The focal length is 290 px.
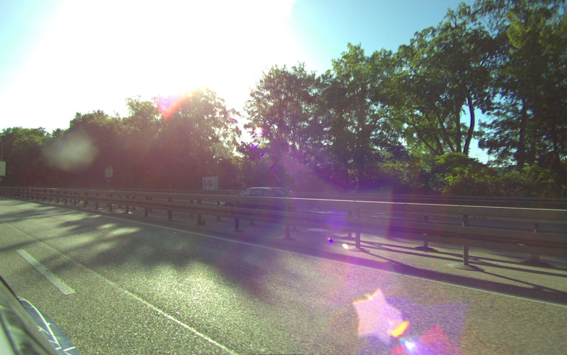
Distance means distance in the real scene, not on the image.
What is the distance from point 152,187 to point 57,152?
27.4 m

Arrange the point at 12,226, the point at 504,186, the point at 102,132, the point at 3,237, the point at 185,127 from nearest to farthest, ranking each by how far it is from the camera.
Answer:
the point at 3,237 → the point at 12,226 → the point at 504,186 → the point at 185,127 → the point at 102,132

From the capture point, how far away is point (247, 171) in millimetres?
34757

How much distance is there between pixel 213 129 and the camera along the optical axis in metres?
35.1

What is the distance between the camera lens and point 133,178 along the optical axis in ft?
165

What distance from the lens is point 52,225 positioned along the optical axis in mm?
10410

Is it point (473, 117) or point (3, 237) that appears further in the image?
point (473, 117)

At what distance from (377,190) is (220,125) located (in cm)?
2328

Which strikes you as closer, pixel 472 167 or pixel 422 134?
pixel 472 167

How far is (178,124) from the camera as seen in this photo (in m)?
33.8

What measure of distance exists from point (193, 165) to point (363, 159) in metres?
22.6

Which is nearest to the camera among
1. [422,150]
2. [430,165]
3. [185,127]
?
[430,165]

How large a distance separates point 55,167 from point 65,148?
10.7 meters

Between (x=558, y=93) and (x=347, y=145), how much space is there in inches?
504

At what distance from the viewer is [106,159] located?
160ft

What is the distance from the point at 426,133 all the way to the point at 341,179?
8.89 meters

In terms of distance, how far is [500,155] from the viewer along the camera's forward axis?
63.8ft

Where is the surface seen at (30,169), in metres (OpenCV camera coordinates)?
(-67.21, -1.70, 79.70)

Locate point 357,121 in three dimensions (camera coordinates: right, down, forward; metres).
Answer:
(5.81, -3.97, 21.78)

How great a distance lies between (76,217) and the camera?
42.8 ft

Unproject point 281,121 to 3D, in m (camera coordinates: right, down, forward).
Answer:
(0.26, -4.94, 27.24)

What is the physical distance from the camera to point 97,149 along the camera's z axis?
4859cm
